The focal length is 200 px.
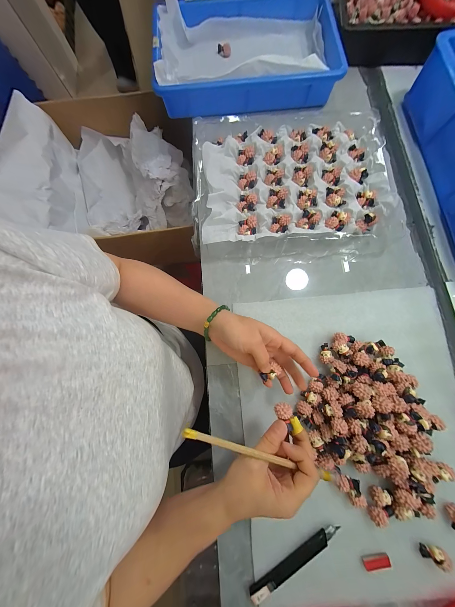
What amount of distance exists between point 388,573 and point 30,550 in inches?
15.89

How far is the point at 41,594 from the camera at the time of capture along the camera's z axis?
127 mm

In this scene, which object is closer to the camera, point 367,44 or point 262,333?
point 262,333

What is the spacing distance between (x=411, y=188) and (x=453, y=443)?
43.9cm

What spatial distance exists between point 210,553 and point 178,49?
1510 millimetres

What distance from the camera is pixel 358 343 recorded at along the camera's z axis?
306 mm

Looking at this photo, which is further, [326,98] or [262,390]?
[326,98]

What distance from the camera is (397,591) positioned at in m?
0.251

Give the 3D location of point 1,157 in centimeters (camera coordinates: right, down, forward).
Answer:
(-50.5, -32.5, 44.4)

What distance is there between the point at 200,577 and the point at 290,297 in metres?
1.034

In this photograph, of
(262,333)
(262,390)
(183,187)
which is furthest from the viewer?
(183,187)

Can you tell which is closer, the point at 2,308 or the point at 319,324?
the point at 2,308

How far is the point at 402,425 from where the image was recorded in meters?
0.247

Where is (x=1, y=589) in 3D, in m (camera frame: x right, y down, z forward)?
(-0.128, 0.162, 0.113)

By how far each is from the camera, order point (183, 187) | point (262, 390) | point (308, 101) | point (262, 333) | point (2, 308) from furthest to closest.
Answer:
point (183, 187) > point (308, 101) > point (262, 390) > point (262, 333) > point (2, 308)

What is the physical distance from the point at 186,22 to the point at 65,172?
0.487m

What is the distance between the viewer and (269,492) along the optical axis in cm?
19.8

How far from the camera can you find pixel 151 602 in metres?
0.222

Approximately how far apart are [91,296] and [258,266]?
0.258 meters

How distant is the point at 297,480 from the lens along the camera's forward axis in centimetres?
19.9

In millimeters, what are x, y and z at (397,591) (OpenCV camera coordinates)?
(215, 365, 252)

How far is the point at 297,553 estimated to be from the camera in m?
0.264

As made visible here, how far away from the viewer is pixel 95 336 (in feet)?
0.601
